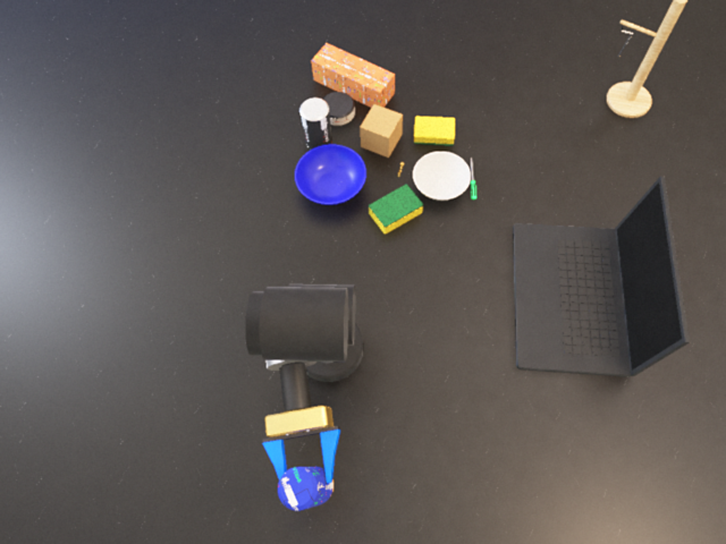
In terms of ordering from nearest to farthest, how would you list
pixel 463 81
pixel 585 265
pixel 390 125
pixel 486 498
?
pixel 486 498 < pixel 585 265 < pixel 390 125 < pixel 463 81

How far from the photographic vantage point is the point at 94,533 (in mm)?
1172

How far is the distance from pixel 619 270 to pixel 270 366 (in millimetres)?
796

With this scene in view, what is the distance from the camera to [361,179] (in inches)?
57.47

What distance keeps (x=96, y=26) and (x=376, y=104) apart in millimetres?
829

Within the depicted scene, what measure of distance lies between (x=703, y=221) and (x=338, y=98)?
899 mm

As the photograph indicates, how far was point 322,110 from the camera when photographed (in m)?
1.436

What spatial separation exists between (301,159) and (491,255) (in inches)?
19.33

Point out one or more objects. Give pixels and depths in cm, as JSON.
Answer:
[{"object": "jar", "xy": [304, 487], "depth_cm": 91.7}, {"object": "can", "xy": [340, 108], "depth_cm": 154.8}, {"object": "box", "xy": [353, 76], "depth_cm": 154.5}, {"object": "laptop", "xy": [599, 294], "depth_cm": 133.8}]

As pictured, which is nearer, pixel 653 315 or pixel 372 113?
pixel 653 315

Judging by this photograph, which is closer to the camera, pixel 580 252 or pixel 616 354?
pixel 616 354

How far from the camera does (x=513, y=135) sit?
5.055ft

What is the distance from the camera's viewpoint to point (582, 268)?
4.481 ft

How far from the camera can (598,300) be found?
1331mm

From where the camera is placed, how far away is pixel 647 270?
1235 millimetres

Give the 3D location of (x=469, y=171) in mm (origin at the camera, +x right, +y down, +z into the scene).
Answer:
(244, -231, 1449)

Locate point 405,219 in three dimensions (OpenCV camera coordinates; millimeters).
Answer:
(96, -119, 1427)

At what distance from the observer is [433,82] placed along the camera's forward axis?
1.621 meters
